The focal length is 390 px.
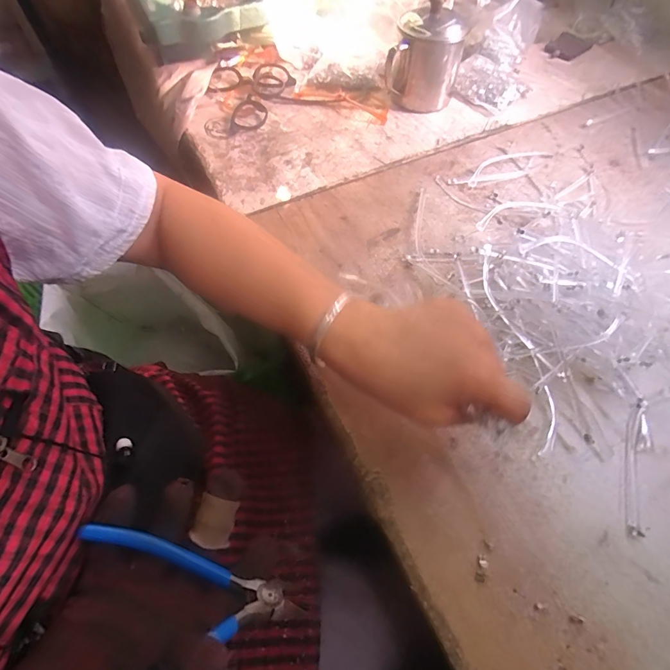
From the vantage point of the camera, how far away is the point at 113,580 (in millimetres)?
256

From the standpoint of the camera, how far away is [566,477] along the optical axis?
32.8cm

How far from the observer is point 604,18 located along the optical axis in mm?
730

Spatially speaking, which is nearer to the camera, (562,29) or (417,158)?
(417,158)

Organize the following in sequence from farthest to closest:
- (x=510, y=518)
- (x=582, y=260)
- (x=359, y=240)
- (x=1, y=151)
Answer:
(x=359, y=240) → (x=582, y=260) → (x=510, y=518) → (x=1, y=151)

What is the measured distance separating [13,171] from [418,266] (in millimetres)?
356

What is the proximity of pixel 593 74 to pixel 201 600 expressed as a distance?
929mm

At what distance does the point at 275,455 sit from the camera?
18.24 inches

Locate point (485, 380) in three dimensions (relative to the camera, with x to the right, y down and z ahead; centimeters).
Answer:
(9.5, 2.9, 24.5)

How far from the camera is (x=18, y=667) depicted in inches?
8.29

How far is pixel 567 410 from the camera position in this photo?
0.353 m

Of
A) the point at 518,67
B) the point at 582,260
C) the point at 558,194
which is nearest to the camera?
the point at 582,260

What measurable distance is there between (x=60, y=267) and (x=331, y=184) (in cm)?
33.9

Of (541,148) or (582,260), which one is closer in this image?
(582,260)

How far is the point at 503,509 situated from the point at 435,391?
0.137m

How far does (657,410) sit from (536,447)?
0.128m

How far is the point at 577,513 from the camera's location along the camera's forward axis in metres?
0.313

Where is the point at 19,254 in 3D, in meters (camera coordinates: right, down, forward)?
(-0.209, -0.053, 0.258)

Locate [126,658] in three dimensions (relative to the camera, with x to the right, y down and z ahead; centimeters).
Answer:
(-11.9, 18.5, 22.3)

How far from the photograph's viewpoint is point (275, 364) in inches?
31.90

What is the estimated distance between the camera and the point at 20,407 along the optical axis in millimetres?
217

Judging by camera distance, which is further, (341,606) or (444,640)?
(341,606)

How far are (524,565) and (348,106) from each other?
61.9 centimetres
